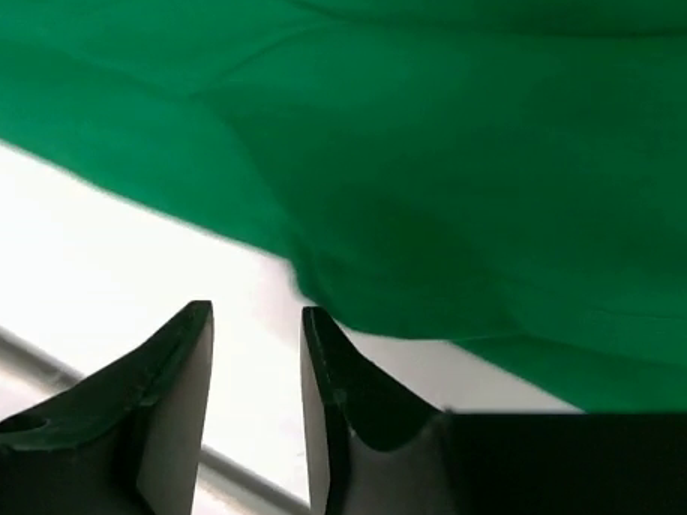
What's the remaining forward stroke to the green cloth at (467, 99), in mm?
34
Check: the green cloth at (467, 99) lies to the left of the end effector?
No.
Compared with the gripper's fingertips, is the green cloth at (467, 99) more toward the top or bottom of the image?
Top.
